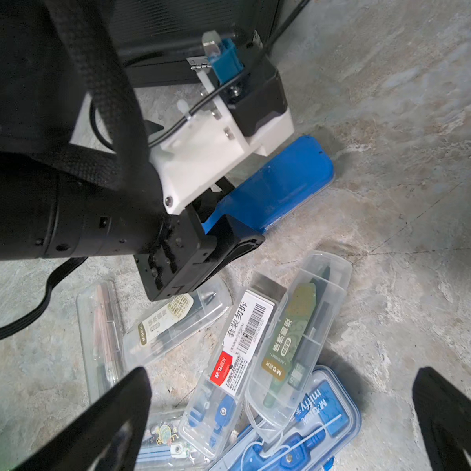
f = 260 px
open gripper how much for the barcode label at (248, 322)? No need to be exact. 3 cm.
